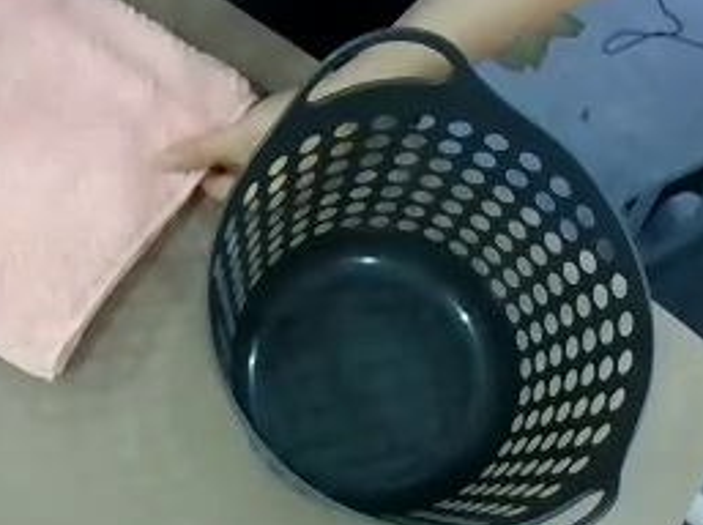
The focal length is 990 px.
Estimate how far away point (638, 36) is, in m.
1.84
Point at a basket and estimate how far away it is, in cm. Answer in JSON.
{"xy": [430, 315], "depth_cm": 71.0}
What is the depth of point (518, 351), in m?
0.68
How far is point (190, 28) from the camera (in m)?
0.73
